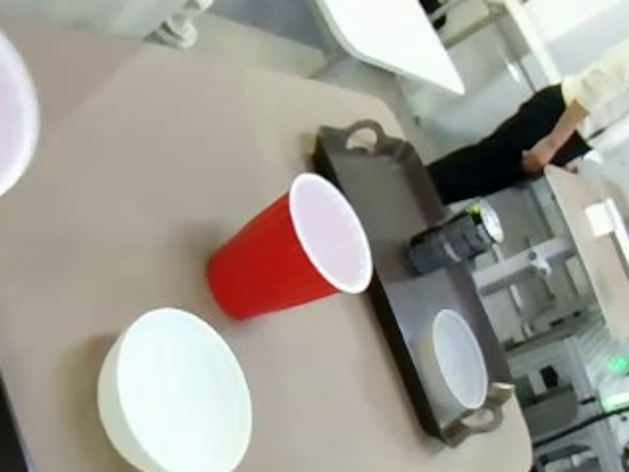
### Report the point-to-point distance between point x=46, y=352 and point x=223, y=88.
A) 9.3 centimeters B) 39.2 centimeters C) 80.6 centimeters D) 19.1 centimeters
B)

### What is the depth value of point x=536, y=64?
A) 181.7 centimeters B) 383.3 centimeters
B)

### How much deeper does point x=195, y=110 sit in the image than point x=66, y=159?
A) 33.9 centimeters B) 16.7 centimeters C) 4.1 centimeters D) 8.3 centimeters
B)

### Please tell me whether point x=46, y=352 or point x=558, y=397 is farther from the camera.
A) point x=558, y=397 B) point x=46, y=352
A)

